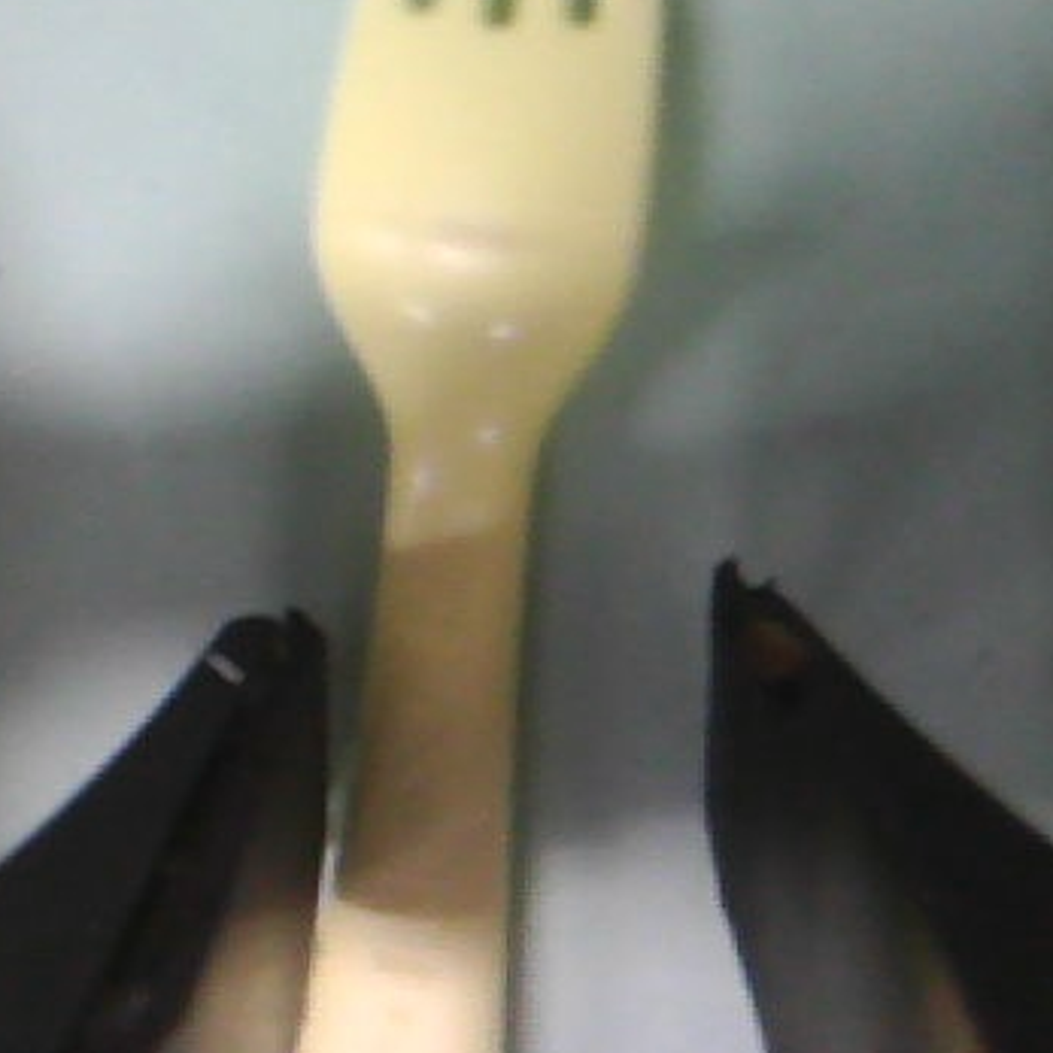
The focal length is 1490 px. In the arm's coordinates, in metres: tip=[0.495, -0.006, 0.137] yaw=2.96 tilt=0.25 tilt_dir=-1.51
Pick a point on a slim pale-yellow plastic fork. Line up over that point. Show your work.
Slim pale-yellow plastic fork: at (487, 380)
Going straight down, the gripper lands at: (524, 691)
Offset right in the picture ≈ -0.003 m
Offset up in the picture ≈ 0.026 m
Picture right, in the arm's axes = (cos(yaw), sin(yaw)) = (cos(2.96), sin(2.96)) = (-0.984, 0.181)
Picture up, in the arm's axes = (-sin(yaw), cos(yaw)) = (-0.181, -0.984)
Move = offset right · picture right + offset up · picture up = -0.003 · (-0.984, 0.181) + 0.026 · (-0.181, -0.984) = (-0.002, -0.026) m
Goal = tip + move = (0.495, -0.006) + (-0.002, -0.026) = (0.493, -0.032) m
Length of the move = √((-0.002)² + (-0.026)²) = 0.026 m
Lined up before the move (within 0.02 m)? 0.026 ≥ 0.02, so no
